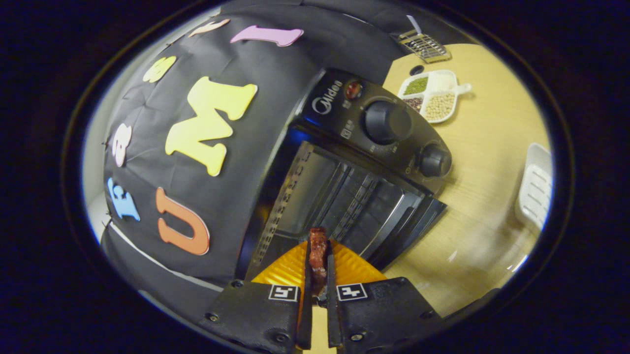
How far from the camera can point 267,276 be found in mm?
79

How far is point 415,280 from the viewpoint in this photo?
129 millimetres

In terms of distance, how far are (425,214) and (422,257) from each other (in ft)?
0.229

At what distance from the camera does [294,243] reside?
1.179 ft

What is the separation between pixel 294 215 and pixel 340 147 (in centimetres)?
31.0

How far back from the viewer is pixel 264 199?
0.102 metres

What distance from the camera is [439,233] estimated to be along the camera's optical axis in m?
0.141

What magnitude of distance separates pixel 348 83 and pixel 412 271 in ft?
0.786

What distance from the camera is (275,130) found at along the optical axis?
46.6cm

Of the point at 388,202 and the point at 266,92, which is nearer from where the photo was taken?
the point at 388,202

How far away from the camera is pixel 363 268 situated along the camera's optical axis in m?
0.088

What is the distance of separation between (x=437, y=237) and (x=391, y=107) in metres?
0.178

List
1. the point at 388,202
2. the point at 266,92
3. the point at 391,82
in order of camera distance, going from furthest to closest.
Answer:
the point at 266,92, the point at 391,82, the point at 388,202

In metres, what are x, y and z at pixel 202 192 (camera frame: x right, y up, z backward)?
(-0.421, -0.055, -0.453)

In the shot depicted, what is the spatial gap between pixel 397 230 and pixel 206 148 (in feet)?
1.938

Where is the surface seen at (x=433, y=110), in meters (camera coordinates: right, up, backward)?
(0.199, 0.138, -0.195)

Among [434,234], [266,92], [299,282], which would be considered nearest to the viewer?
[299,282]

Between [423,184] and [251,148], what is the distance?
18.79 inches

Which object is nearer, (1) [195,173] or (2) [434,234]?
(2) [434,234]

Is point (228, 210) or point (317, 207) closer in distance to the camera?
point (317, 207)

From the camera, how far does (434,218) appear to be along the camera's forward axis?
0.445 feet

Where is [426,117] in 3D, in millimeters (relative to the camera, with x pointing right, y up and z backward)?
(188, 125, -209)

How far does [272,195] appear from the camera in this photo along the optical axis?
4.11 inches
